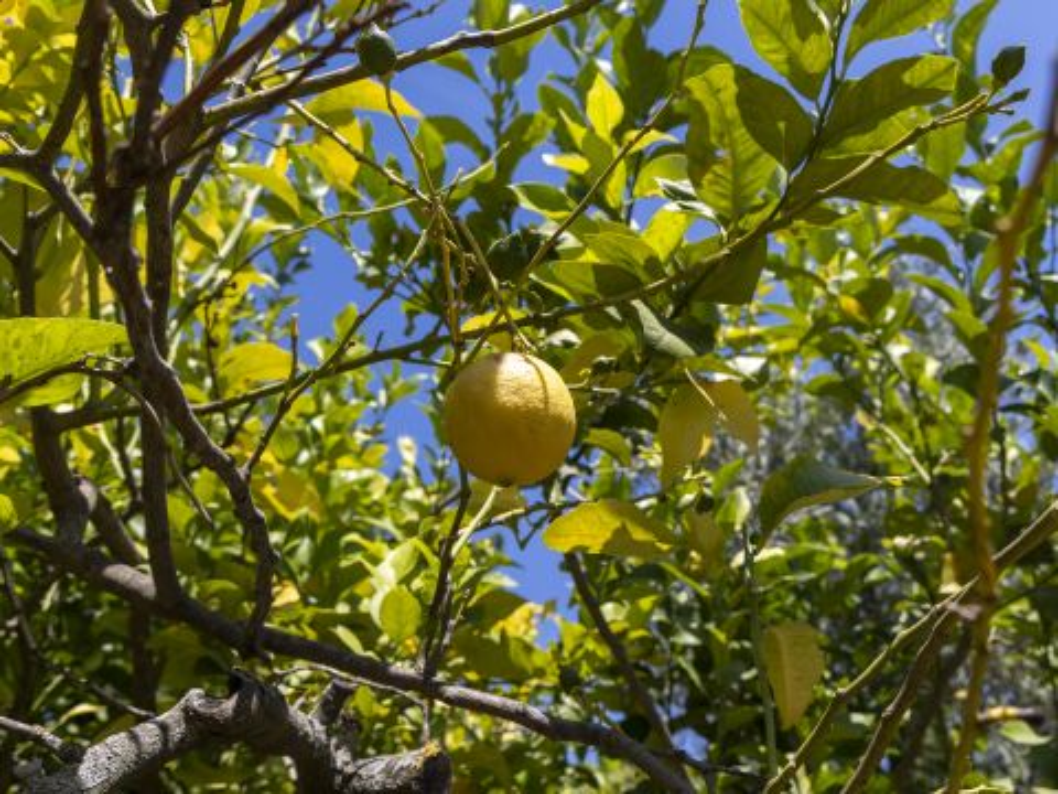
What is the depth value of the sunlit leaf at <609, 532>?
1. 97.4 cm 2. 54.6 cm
1
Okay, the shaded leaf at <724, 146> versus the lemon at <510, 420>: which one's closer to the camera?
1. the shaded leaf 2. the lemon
2
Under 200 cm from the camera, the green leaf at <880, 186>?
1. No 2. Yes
2
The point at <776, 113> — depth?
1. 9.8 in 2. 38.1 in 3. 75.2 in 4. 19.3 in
2
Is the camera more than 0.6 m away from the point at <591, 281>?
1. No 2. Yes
2
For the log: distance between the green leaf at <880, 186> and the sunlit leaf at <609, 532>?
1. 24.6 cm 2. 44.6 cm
1
